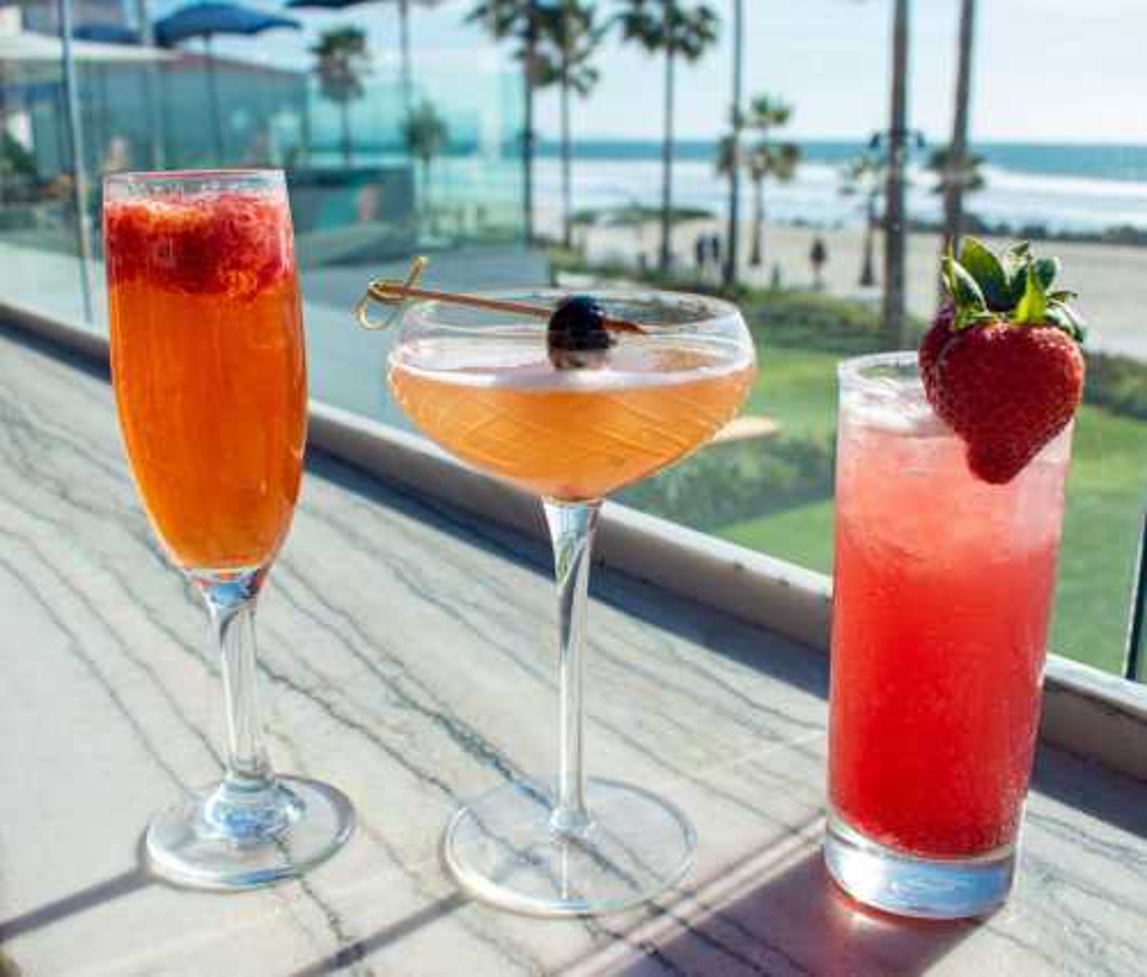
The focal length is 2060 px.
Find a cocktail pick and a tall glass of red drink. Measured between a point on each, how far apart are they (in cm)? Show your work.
Cocktail pick: at (450, 296), depth ≈ 59.3 cm
Tall glass of red drink: at (932, 647), depth ≈ 56.1 cm
Gap in the image plane ≈ 16.5 cm
Depth gap = 59.3 - 56.1 = 3.2 cm
Distance = √(gap in the image plane² + depth gap²) = √(16.5² + 3.2²) = 16.8 cm
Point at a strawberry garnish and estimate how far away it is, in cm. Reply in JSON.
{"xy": [1003, 358], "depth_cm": 51.8}
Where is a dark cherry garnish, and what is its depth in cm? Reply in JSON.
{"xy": [579, 333], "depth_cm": 56.6}
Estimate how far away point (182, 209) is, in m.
0.592
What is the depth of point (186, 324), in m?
0.594
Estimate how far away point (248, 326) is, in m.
0.598
